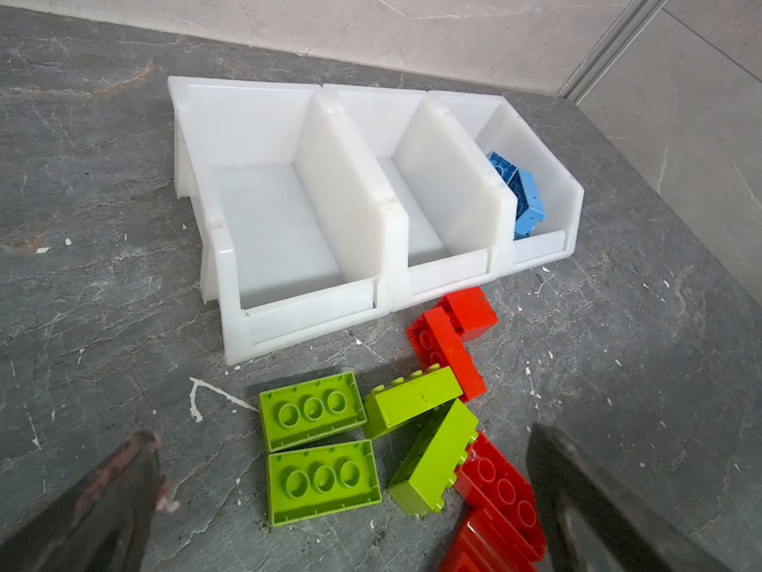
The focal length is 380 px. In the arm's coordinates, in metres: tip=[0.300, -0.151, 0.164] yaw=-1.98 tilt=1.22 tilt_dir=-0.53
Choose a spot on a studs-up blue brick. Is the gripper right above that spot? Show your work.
Studs-up blue brick: pixel (528, 210)
Going straight down, the gripper lands at: (256, 539)
Error right in the picture ~ 0.214 m
Error up in the picture ~ 0.236 m
Picture right, in the arm's axes = (cos(yaw), sin(yaw)) = (cos(-1.98), sin(-1.98)) = (-0.398, -0.917)
Picture up, in the arm's axes = (-sin(yaw), cos(yaw)) = (0.917, -0.398)
Move = error right * picture right + error up * picture up = 0.214 * (-0.398, -0.917) + 0.236 * (0.917, -0.398) = (0.131, -0.290) m
Target = tip + move = (0.300, -0.151) + (0.131, -0.290) = (0.431, -0.441) m
Length of the move = sqrt(0.131**2 + (-0.290)**2) = 0.318 m
Lined up (within 0.02 m)? 0.318 >= 0.02, so no
